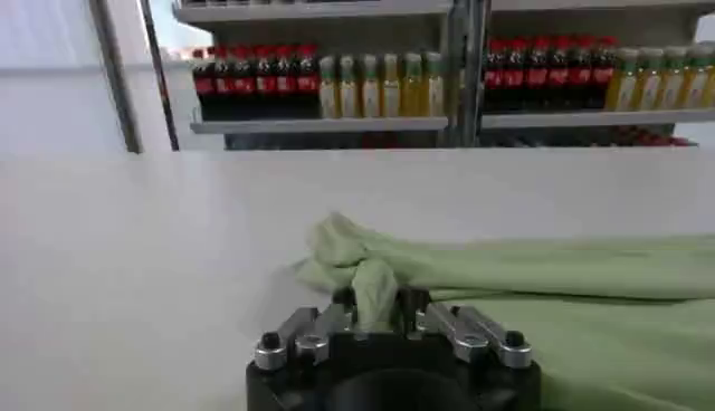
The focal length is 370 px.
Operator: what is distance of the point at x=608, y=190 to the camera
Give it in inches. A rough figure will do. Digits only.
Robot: 16
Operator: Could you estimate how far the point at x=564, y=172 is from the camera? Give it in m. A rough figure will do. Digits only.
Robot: 0.46
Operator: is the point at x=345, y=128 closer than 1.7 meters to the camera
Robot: Yep
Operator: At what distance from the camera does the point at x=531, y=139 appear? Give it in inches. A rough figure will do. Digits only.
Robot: 58
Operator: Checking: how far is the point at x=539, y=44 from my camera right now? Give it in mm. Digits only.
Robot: 1210
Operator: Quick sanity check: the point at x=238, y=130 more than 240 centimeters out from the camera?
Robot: Nope
